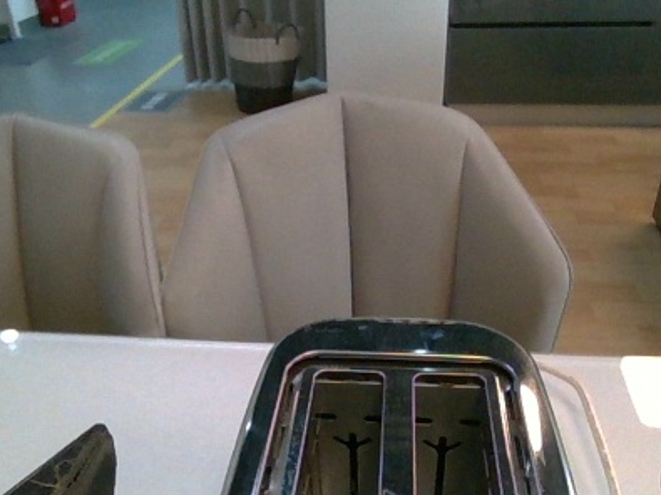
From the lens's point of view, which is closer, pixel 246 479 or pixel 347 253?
pixel 246 479

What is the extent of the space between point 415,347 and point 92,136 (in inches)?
23.50

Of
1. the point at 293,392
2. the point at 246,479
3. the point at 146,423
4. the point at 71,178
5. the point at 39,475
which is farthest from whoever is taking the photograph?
the point at 71,178

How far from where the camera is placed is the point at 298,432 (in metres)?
0.327

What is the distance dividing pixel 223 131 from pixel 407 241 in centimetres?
27.5

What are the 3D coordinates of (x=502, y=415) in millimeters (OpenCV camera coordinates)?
(87, 85, 331)

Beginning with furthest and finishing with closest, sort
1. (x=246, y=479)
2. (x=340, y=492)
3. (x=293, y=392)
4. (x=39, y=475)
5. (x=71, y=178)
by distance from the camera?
(x=71, y=178), (x=340, y=492), (x=293, y=392), (x=246, y=479), (x=39, y=475)

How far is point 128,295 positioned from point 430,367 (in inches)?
19.57

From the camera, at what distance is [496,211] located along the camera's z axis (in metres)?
0.838

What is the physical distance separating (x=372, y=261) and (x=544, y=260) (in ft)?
0.724

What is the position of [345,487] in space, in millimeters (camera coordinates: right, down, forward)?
(9, 150, 406)

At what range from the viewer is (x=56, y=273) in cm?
84.7

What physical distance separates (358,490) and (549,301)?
49.1 cm

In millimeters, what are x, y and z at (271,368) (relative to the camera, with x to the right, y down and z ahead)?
(-33, 68, 367)

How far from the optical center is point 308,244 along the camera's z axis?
0.873 meters

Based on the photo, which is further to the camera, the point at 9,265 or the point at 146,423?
the point at 9,265

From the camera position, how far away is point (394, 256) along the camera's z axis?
2.915 feet

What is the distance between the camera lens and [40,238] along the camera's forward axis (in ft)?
2.781

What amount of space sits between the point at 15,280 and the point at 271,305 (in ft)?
1.115

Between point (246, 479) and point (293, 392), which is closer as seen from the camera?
point (246, 479)

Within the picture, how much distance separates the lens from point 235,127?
0.856 m

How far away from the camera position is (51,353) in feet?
2.335

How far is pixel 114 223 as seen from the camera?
784 millimetres
